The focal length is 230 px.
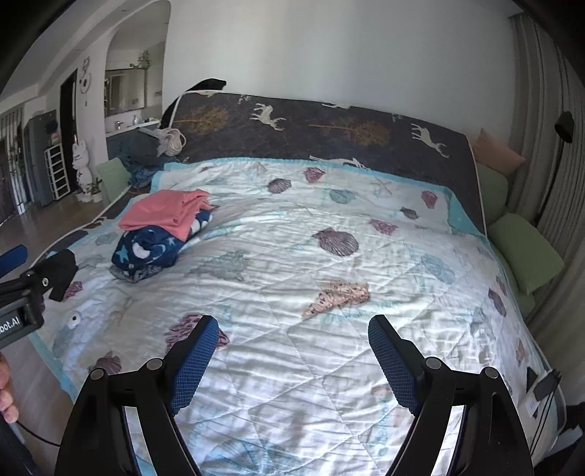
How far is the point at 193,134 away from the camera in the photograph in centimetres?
115.4

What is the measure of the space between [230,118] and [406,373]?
1469 mm

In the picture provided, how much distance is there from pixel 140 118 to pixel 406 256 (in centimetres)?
405.6

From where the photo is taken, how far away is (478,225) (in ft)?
2.85

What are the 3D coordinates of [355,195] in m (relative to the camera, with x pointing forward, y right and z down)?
(0.899, 0.257, -0.255)

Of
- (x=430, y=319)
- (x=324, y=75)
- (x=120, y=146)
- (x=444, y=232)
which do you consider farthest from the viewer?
(x=324, y=75)

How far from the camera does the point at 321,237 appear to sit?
1.805 ft

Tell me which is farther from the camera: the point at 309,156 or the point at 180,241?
the point at 309,156

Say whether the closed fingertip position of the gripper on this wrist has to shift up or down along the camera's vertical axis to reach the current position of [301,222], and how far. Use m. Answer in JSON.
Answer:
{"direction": "up", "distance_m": 0.129}

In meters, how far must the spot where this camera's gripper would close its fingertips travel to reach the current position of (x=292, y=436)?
0.19

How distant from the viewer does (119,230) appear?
716 millimetres

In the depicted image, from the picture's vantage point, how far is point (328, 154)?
1.04 metres

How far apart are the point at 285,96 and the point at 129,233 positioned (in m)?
1.29

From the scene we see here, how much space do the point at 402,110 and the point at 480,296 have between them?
1.21 meters

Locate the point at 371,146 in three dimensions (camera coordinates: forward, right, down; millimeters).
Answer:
(1042, 410, -582)

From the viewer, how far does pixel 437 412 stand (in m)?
0.05

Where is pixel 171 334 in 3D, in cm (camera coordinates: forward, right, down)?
(30.5, -19.4, 12.3)

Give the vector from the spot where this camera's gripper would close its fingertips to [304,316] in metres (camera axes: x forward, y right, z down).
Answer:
(0.222, 0.016, 0.059)

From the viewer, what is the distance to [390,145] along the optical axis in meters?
1.03

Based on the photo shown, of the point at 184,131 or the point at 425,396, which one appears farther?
the point at 184,131

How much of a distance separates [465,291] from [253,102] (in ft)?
4.75

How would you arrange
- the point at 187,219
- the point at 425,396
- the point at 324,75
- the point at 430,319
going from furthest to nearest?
the point at 324,75 → the point at 187,219 → the point at 430,319 → the point at 425,396

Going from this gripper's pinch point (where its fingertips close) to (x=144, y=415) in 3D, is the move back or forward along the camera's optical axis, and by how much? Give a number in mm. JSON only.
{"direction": "back", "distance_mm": 85}

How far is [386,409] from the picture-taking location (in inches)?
8.97

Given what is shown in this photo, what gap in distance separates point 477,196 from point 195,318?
1377mm

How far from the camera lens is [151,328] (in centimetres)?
31.5
